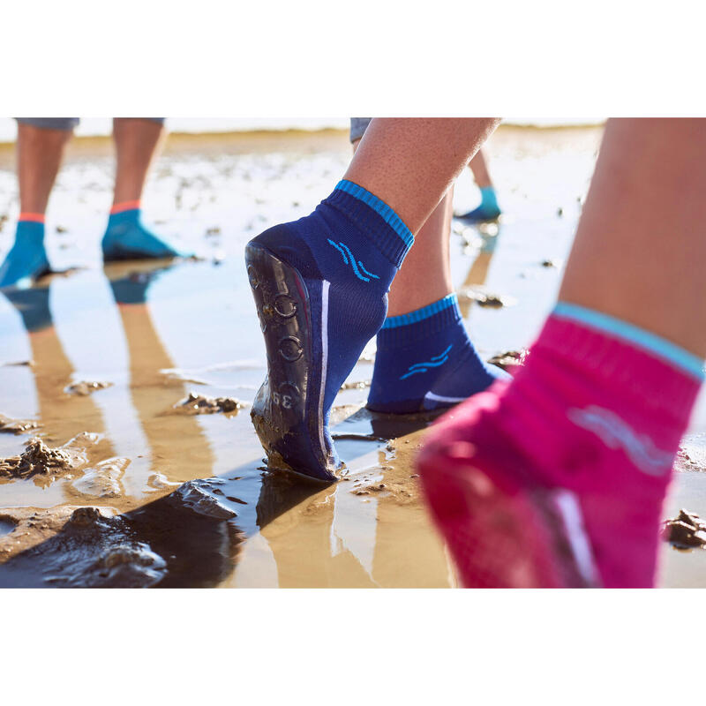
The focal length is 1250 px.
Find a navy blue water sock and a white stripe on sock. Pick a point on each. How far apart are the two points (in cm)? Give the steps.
Navy blue water sock: pixel (319, 318), depth ≈ 109.8 cm
White stripe on sock: pixel (324, 357), depth ≈ 111.1 cm
Difference across the image ≈ 3.5 cm
Depth difference = 111.1 - 109.8 = 1.3 cm
Distance = √(difference across the image² + depth difference²) = √(3.5² + 1.3²) = 3.7 cm
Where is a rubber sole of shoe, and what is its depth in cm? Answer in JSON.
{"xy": [288, 371], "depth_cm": 110.8}
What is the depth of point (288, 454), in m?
1.155
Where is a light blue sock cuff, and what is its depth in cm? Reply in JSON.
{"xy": [378, 209], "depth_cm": 107.1}
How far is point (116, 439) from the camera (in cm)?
130.3
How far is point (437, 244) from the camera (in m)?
1.377
